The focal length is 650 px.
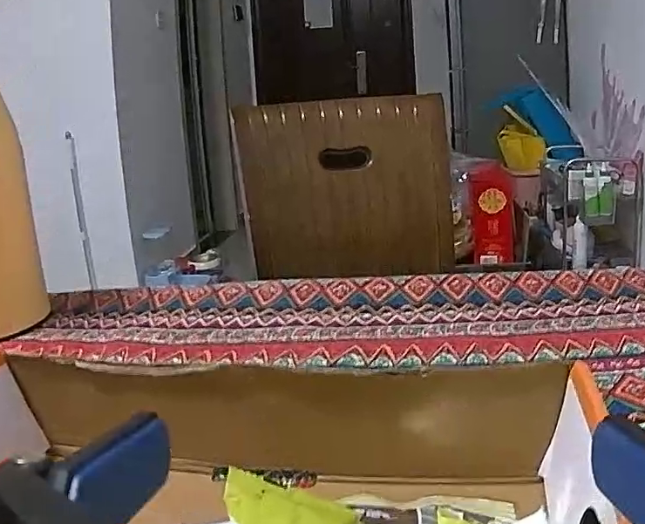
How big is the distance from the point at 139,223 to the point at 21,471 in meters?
2.978

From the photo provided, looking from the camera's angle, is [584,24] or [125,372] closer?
[125,372]

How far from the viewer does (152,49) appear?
3035 millimetres

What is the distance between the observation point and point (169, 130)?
3.299m

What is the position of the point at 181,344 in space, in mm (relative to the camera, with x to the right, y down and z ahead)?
(-119, 69, 535)

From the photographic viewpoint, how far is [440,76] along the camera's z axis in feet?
15.118

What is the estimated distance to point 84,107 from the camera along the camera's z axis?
2698 mm

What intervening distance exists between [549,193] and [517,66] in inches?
41.38

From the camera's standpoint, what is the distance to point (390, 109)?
118.4cm

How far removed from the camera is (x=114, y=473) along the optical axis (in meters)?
0.105

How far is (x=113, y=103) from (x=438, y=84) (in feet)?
8.885

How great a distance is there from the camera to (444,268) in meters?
1.205

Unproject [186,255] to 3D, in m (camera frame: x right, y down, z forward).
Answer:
(-0.745, -0.038, 3.493)

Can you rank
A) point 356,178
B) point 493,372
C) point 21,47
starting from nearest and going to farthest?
point 493,372 → point 356,178 → point 21,47

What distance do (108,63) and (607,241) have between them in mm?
2130

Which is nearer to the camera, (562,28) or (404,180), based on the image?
(404,180)

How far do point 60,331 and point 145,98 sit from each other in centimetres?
259.1

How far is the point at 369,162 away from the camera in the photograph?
117.0cm

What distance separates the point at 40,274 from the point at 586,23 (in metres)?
2.435

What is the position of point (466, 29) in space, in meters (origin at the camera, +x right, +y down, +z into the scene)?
(0.651, -1.080, 2.817)

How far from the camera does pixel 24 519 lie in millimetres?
73

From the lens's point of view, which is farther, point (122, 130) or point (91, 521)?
point (122, 130)

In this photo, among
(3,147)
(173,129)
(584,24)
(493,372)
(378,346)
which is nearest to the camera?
(493,372)
